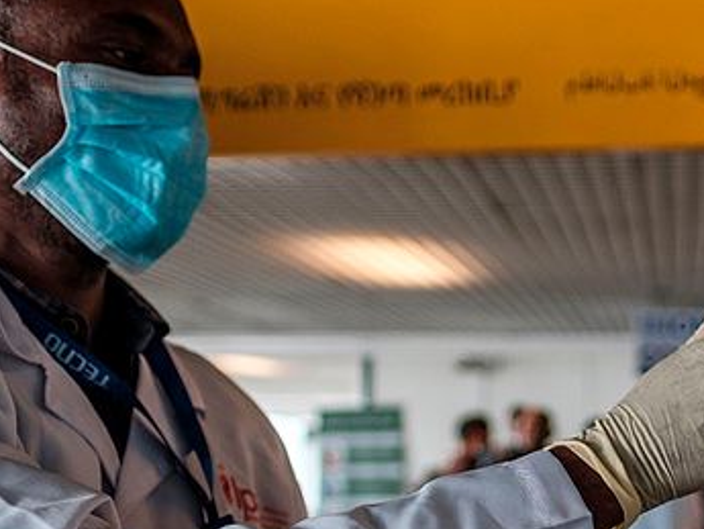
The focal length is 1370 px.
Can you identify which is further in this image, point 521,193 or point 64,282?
point 521,193

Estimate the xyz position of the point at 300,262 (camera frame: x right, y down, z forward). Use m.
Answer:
(-0.32, -0.01, 9.31)

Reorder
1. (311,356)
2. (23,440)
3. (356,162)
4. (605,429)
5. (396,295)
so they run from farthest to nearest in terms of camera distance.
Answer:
(311,356)
(396,295)
(356,162)
(23,440)
(605,429)

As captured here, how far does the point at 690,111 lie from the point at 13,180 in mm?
1197

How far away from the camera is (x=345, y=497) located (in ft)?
54.4

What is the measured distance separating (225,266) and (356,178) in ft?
9.56

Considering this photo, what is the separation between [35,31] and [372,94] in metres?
0.94

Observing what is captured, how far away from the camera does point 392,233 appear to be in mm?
8291

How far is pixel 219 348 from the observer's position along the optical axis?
13397mm

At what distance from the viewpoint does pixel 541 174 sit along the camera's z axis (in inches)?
251

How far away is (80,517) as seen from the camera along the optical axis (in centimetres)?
112

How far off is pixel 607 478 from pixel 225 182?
565 centimetres

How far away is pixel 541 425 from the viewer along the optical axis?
772cm

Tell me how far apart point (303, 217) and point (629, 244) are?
6.80 ft

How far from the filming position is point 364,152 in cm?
256

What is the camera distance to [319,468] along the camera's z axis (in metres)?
16.6

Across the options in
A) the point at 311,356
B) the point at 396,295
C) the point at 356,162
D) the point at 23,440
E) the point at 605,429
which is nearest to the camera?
the point at 605,429

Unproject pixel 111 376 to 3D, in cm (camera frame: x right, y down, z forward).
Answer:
(-27, 13, 165)

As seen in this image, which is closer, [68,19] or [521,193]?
[68,19]

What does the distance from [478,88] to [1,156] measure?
1017 mm

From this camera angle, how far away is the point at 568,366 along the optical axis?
1607 cm

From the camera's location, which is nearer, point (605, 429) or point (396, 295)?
point (605, 429)

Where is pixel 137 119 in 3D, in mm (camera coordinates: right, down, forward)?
(-247, -169, 1703)
